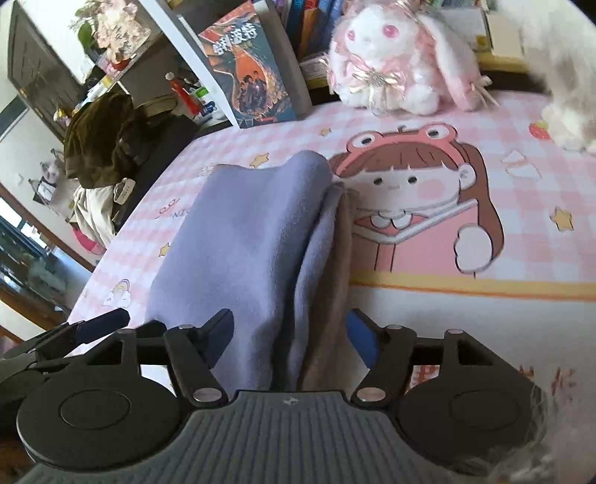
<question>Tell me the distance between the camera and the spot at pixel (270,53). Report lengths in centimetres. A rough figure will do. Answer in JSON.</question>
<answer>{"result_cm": 36}</answer>
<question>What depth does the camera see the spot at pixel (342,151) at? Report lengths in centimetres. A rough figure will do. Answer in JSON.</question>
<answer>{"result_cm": 33}</answer>
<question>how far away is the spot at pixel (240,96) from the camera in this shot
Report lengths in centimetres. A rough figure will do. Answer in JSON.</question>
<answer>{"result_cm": 48}</answer>
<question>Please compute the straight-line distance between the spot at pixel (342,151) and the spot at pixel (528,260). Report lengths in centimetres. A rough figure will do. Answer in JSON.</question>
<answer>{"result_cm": 25}</answer>
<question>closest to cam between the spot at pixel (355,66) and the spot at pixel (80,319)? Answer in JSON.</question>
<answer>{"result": "spot at pixel (355,66)"}</answer>
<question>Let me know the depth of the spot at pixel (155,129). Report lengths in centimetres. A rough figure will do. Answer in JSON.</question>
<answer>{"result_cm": 67}</answer>
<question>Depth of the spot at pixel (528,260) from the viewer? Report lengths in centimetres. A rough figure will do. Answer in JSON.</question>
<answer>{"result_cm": 15}</answer>
